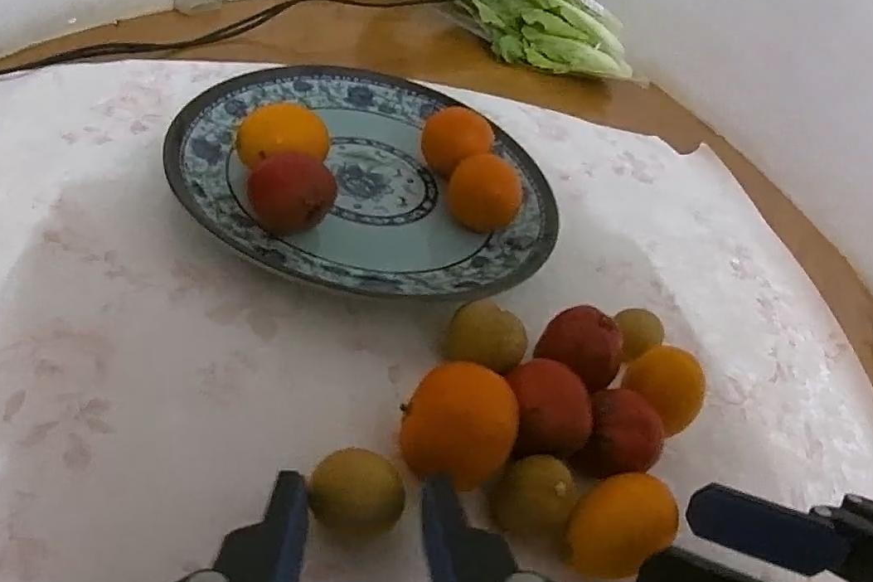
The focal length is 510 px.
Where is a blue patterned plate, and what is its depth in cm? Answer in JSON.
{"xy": [382, 264], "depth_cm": 18.9}
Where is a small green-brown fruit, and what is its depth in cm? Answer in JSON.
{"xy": [357, 490], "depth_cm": 12.2}
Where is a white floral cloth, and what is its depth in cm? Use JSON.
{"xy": [50, 371], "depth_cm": 13.9}
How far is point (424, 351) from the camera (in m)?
0.175
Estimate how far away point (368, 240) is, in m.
0.196
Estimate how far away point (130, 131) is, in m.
0.217
